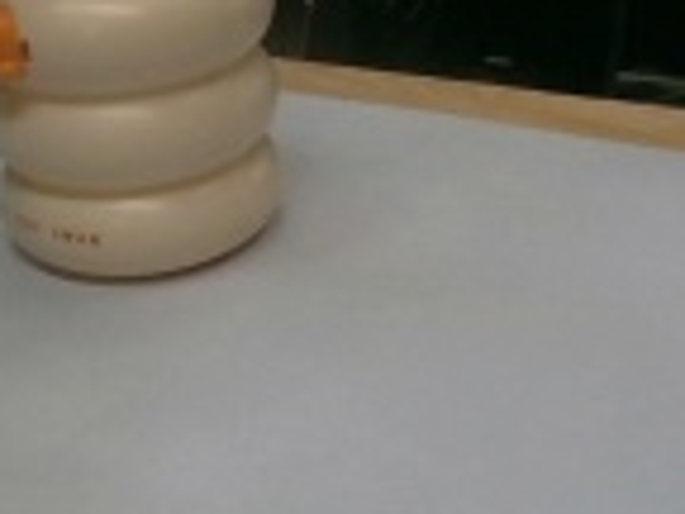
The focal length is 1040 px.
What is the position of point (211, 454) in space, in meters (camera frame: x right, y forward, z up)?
(-0.035, 0.267, -0.052)

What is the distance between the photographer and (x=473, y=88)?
55.7 cm

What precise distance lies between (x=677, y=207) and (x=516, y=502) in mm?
174

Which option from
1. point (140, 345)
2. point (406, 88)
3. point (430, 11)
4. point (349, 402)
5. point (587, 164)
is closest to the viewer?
point (349, 402)

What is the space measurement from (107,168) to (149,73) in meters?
0.033

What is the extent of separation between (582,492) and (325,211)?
0.169 meters

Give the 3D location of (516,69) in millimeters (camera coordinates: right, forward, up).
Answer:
(324, 2094, 356)

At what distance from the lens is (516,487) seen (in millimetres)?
255

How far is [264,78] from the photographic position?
0.351 meters

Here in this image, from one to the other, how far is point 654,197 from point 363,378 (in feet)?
0.508

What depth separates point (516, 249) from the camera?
0.362m

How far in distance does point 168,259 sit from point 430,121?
172mm

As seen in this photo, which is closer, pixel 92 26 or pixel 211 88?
pixel 92 26

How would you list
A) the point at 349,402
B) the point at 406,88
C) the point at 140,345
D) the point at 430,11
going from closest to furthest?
the point at 349,402 < the point at 140,345 < the point at 406,88 < the point at 430,11

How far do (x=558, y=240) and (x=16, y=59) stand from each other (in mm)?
189

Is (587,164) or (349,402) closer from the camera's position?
(349,402)

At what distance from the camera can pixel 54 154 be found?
323 millimetres

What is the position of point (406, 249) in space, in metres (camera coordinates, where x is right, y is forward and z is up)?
(0.021, 0.364, 0.002)

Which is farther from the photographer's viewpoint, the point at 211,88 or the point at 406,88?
the point at 406,88

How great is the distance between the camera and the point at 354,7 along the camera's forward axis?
1.817m

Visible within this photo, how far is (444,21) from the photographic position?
211.8 cm

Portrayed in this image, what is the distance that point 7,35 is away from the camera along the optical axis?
0.305 m

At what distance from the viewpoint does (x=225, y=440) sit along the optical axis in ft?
0.895
